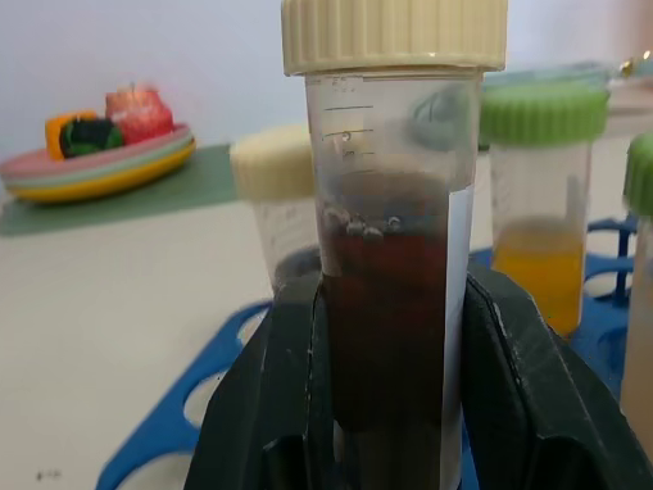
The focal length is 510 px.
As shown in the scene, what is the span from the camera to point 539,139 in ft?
0.440

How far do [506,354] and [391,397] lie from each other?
21 mm

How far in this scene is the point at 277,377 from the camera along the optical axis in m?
0.066

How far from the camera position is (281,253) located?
144 millimetres

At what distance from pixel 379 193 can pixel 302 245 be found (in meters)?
0.071

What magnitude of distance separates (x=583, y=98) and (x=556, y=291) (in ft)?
0.192

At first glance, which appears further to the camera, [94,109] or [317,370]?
[94,109]

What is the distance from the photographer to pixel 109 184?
0.503 meters

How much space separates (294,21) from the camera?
72 mm

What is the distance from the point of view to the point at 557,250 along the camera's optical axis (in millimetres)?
149

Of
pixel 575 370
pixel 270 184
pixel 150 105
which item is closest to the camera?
pixel 575 370

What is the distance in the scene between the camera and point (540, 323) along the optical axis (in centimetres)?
7.1

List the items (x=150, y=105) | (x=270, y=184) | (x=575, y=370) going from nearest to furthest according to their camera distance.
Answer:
(x=575, y=370) < (x=270, y=184) < (x=150, y=105)

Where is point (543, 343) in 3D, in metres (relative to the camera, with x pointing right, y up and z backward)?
(0.029, -0.013, -0.068)

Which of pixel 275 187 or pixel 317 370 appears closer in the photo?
pixel 317 370

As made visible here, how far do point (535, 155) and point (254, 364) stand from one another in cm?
10.7

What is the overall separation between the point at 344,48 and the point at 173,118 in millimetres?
617

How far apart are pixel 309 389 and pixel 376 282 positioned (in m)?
0.019

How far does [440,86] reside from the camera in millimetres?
70

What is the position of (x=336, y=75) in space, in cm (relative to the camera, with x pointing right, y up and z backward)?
(0.1, 2.4, -7.1)

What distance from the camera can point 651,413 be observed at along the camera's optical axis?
0.317ft

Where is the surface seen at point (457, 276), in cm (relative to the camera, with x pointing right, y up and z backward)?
(2.0, -0.5, -7.7)

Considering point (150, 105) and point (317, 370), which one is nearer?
point (317, 370)
